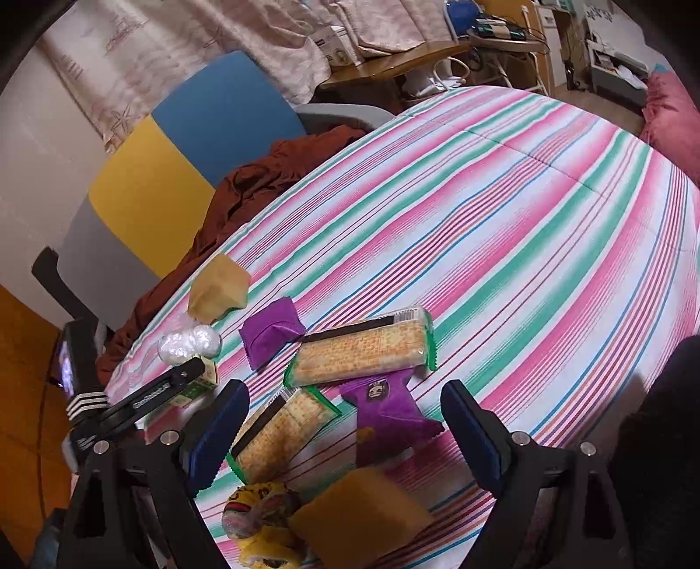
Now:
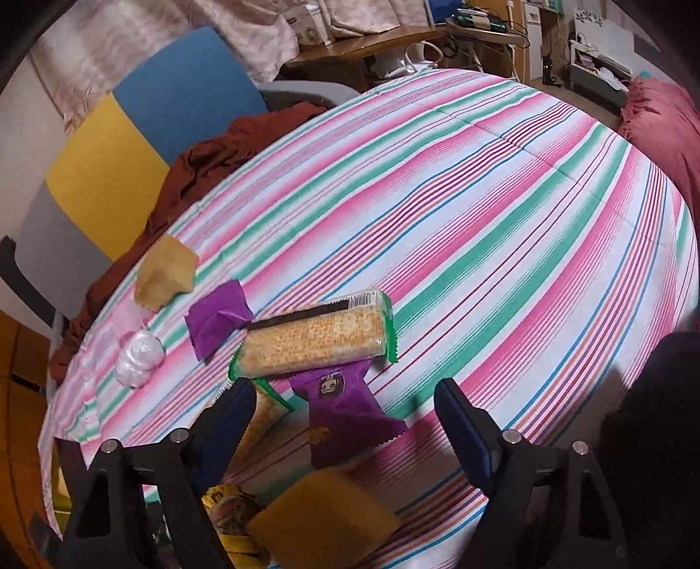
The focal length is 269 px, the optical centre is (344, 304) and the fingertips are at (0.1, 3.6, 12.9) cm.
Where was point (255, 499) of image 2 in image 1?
[299, 495]
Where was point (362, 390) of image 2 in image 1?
[405, 396]
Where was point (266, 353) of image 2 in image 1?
[319, 363]
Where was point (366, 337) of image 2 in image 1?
[410, 348]
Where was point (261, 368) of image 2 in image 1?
[313, 376]
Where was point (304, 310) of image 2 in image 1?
[354, 325]
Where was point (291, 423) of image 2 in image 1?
[340, 426]
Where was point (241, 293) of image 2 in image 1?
[293, 309]
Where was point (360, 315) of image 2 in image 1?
[404, 329]
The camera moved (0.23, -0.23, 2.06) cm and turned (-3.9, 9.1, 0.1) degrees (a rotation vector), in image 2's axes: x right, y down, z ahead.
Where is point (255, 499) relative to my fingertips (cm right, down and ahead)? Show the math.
Match in image 1: (299, 495)
Lens distortion: too large to triangulate
Depth ≈ 13.8 cm
Right of the camera ≈ -6.0 cm
Down from the camera ≈ 13.0 cm
From the fingertips = (right, down, depth) - fingertips = (-6.0, 13.0, 13.8) - (0.1, 3.6, 12.9) = (-6.1, 9.4, 0.9) cm
Between the fingers? no
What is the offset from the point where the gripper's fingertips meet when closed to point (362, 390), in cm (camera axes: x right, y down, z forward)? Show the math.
Match in image 1: (405, 396)
Lens distortion: too large to triangulate
Depth ≈ 14.1 cm
Right of the camera ≈ 1.0 cm
Down from the camera ≈ 4.7 cm
From the fingertips = (right, down, depth) - fingertips = (1.0, 4.7, 14.1) - (0.1, 3.6, 12.9) = (0.9, 1.1, 1.2) cm
Between the fingers? maybe
